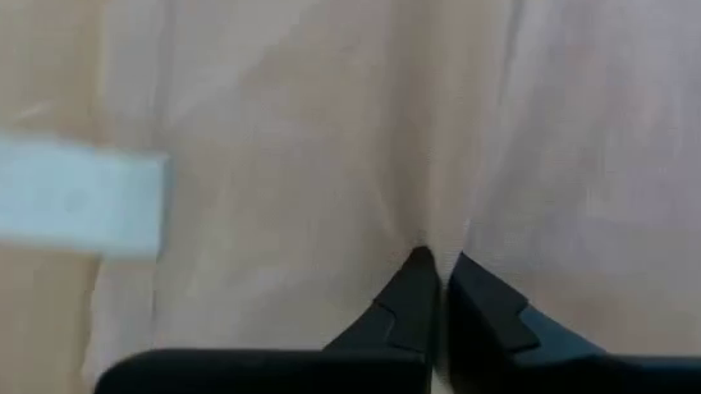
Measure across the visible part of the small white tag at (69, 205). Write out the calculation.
Real span ≈ 2.8 cm
Edges: (64, 247), (78, 144)
Span in the image = √((78 - 64)² + (247 - 144)²) = 104 px
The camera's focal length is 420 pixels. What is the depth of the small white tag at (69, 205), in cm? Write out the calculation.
Depth = focal length × real span / span in the image = 420 × 2.8 / 104 = 11.3 cm
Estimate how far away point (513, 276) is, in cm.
10.5
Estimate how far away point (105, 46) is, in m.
0.099
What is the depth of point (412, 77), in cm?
10.1
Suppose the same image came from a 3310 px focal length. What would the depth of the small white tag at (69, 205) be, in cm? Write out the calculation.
Depth = focal length × real span / span in the image = 3310 × 2.8 / 104 = 89.1 cm
